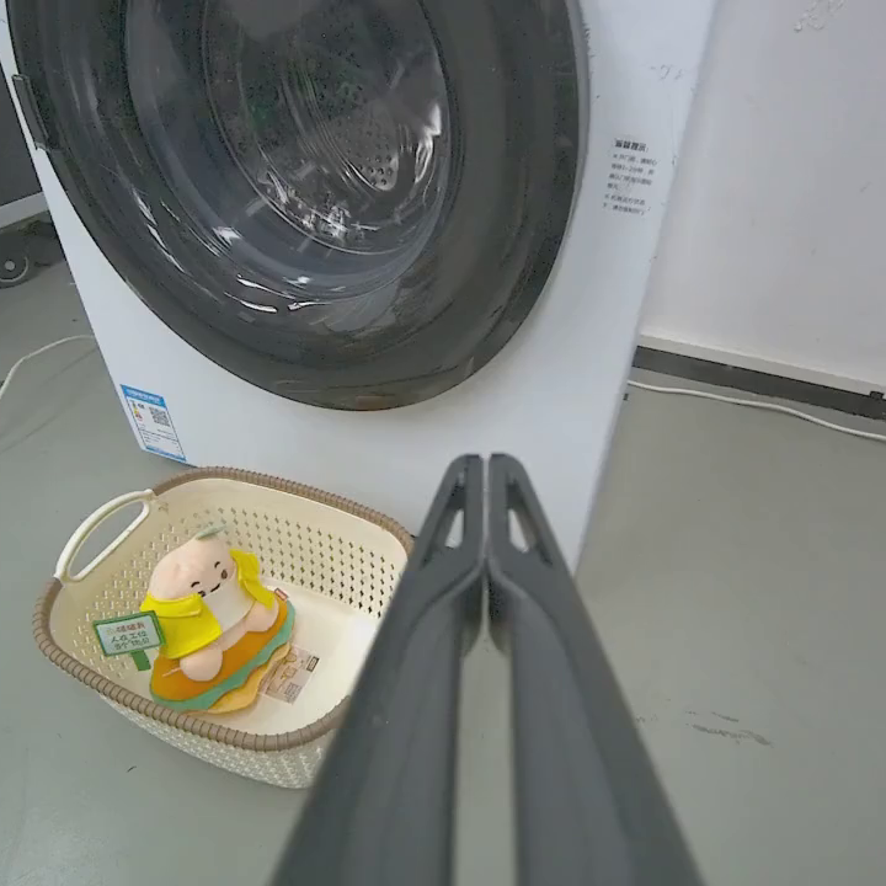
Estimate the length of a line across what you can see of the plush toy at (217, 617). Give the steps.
True size ≈ 17.2 cm
Edge pixels: (208, 529), (228, 711)
Size in the image = √((228 - 208)² + (711 - 529)²) = 183 px
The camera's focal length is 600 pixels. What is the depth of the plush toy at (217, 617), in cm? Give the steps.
Depth = focal length × true size / size in the image = 600 × 17.2 / 183 = 56.4 cm
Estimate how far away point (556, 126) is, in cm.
36.0
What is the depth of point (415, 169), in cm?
48.8
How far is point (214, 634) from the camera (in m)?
0.525
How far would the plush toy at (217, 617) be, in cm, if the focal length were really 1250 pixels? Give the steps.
Depth = focal length × true size / size in the image = 1250 × 17.2 / 183 = 117.5 cm
